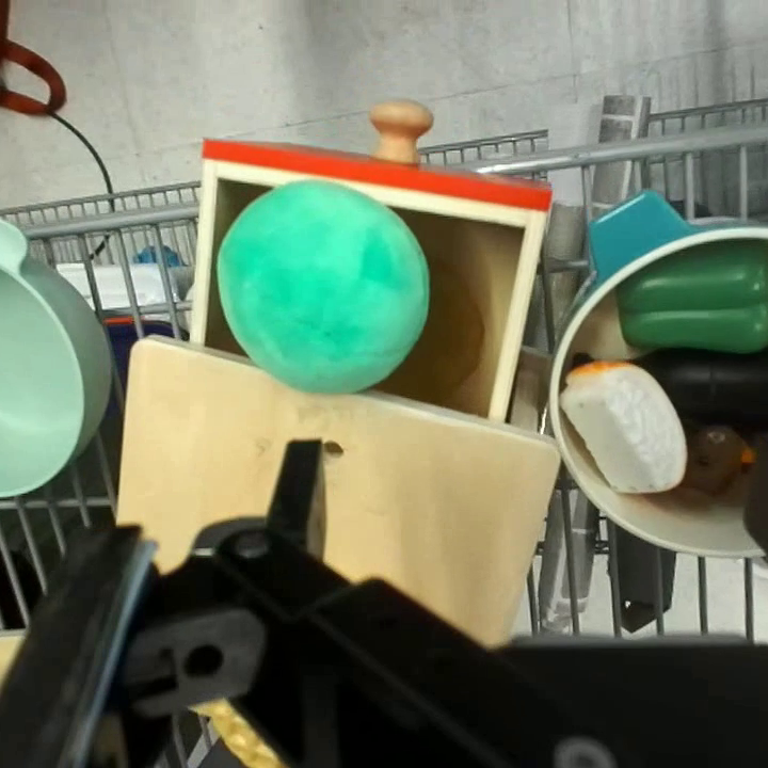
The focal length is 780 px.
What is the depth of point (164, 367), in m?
0.27
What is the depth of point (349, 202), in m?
0.23
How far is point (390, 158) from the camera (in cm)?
27.8
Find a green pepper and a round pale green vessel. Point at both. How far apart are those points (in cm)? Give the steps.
Green pepper: pixel (697, 302), depth ≈ 29.3 cm
Round pale green vessel: pixel (322, 273), depth ≈ 21.8 cm
Gap in the image plane ≈ 13.3 cm
Depth gap = 29.3 - 21.8 = 7.5 cm
Straight-line distance = √(gap in the image plane² + depth gap²) = √(13.3² + 7.5²) = 15.3 cm
